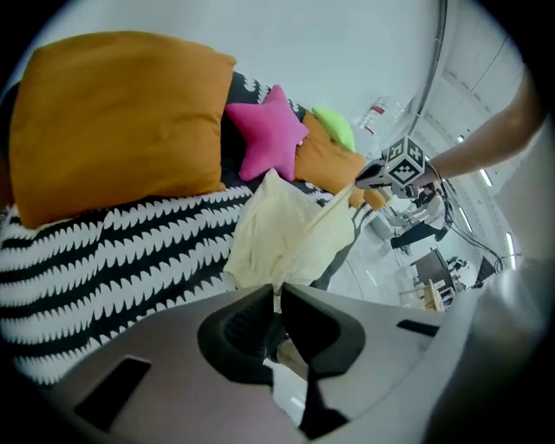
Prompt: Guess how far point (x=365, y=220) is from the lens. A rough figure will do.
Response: 32 in

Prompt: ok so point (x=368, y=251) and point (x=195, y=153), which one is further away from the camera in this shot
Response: point (x=368, y=251)

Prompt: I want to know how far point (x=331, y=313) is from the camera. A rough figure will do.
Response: 2 in

